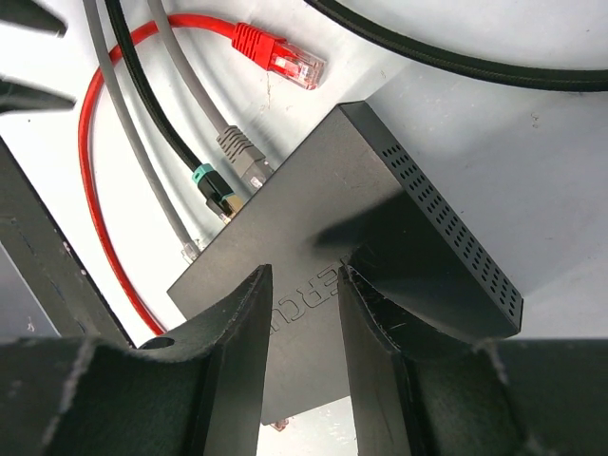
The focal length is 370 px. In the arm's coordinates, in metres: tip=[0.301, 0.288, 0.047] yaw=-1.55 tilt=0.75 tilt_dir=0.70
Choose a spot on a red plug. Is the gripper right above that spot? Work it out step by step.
Red plug: at (271, 51)
Where the gripper would land: (318, 263)
Error right in the picture ≈ -0.030 m
Error up in the picture ≈ 0.085 m
Picture right, in the arm's axes = (cos(yaw), sin(yaw)) = (cos(-1.55), sin(-1.55)) = (0.021, -1.000)
Picture up, in the arm's axes = (-sin(yaw), cos(yaw)) = (1.000, 0.021)
Move = error right × picture right + error up × picture up = -0.030 × (0.021, -1.000) + 0.085 × (1.000, 0.021) = (0.084, 0.032) m
Goal = tip + move = (0.301, 0.288) + (0.084, 0.032) = (0.385, 0.320) m
Length of the move = √(0.084² + 0.032²) = 0.090 m
Lined up (within 0.02 m)? 0.090 ≥ 0.02, so no
